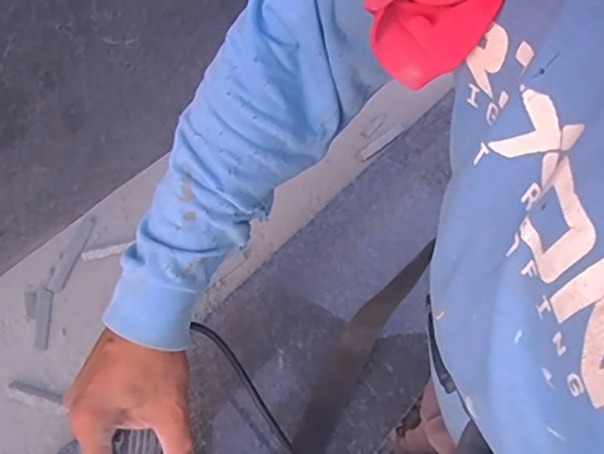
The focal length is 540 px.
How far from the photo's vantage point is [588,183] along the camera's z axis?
0.172 meters

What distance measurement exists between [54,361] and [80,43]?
1.074 feet

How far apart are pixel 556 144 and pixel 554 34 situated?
0.044 m

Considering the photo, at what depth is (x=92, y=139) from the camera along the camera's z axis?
587 mm

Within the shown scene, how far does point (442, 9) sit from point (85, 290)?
0.511 m

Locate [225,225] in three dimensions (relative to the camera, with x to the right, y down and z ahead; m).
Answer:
(-0.055, -0.001, 0.383)

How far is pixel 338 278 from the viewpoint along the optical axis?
2.019 feet

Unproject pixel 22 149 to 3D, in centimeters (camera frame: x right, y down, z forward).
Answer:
(-27.7, -7.6, 52.1)

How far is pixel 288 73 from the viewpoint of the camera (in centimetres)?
37.4

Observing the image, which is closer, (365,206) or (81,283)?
(81,283)

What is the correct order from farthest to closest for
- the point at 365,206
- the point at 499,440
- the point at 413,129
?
the point at 413,129 > the point at 365,206 > the point at 499,440

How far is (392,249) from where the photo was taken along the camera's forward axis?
0.640 meters

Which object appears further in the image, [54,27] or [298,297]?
[298,297]

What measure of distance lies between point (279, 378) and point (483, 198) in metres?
0.354

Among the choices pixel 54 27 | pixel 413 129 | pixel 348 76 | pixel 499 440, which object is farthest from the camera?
pixel 413 129

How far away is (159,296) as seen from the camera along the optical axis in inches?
14.63

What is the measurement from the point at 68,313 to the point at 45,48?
28.2 centimetres

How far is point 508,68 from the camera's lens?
0.231m

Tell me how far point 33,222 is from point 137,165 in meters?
0.147

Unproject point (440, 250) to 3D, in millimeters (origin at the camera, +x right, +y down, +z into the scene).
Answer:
(77, 13, 301)

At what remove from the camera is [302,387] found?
0.543m

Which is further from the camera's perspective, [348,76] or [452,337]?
[348,76]

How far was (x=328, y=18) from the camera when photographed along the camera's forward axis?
13.01 inches
